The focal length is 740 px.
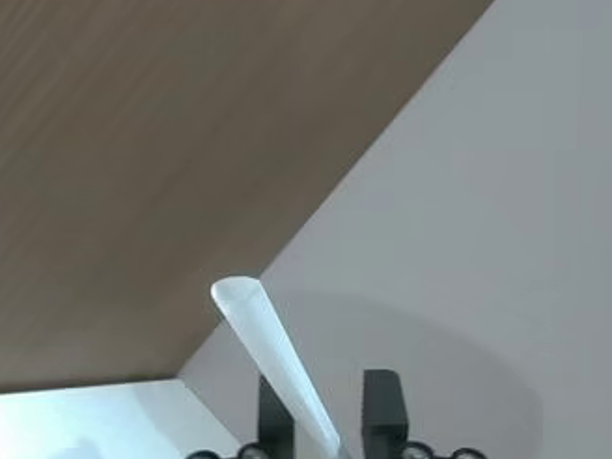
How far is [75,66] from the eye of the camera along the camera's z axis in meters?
0.374

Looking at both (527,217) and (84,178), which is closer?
(84,178)

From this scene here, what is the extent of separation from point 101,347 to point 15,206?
239mm

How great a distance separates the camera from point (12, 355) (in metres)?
0.526

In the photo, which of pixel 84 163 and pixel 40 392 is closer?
pixel 84 163

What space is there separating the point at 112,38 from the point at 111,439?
36.3cm

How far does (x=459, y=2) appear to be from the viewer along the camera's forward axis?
679 mm

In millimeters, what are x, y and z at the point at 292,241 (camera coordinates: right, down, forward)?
(-15, 13, 776)

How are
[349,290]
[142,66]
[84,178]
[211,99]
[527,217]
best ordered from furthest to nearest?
[349,290], [527,217], [211,99], [84,178], [142,66]

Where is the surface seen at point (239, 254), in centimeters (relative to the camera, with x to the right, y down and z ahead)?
(-6.3, 2.4, 70.5)

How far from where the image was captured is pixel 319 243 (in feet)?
2.511

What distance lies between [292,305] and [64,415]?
0.267 metres

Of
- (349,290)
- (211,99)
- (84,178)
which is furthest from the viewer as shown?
(349,290)

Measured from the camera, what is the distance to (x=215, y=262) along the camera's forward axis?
26.58 inches

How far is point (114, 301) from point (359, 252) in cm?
26.8

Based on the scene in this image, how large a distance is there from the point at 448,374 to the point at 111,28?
18.98 inches

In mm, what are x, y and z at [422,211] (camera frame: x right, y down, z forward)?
(116, -18, 736)

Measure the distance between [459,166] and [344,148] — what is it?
117mm

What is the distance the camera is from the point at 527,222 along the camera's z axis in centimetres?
69.9

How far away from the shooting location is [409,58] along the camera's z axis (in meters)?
0.678

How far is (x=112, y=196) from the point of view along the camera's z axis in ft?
1.575

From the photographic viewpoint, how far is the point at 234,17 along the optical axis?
1.458ft

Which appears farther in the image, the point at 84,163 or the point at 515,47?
the point at 515,47
